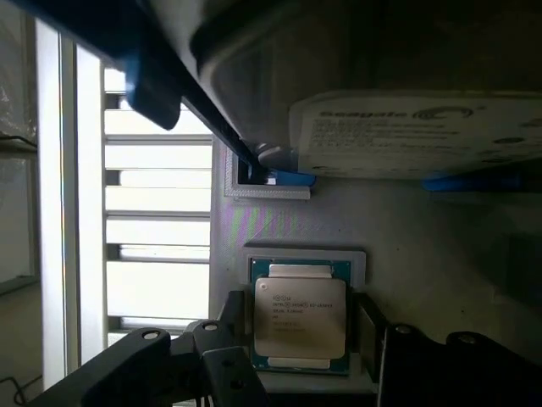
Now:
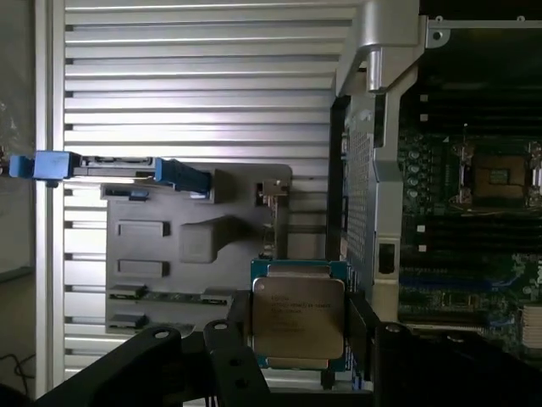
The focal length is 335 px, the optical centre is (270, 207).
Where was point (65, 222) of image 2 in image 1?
[107, 246]
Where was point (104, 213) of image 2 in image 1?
[200, 226]
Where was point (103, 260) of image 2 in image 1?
hidden
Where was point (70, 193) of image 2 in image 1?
[118, 181]
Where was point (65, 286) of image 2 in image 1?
hidden
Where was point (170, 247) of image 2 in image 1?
hidden
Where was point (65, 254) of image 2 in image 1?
[108, 318]
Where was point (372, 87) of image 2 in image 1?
out of view
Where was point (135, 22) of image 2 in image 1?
out of view
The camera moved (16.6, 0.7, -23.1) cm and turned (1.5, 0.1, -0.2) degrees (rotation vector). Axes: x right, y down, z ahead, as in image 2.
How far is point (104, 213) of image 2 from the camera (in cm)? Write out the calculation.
Match in image 1: (200, 226)
Lens distortion: small
With the camera's turn undone = (200, 226) rotated by (-1.5, -0.1, 0.2) degrees = (199, 235)
Parallax in x = 199 - 104 = 95 px
Pixels from centre = 199 - 270 = -71 px
Depth = (focal length × move right - pixels from centre × move ahead) / parallax = (335 × 16.6 - (-71) × (-23.1)) / 95 = (5561 - 1640.1) / 95 = 3920.9 / 95 = 41.3 cm
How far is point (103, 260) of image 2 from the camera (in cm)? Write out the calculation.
Match in image 1: hidden, so can't triangulate
Depth ≈ 40.7 cm
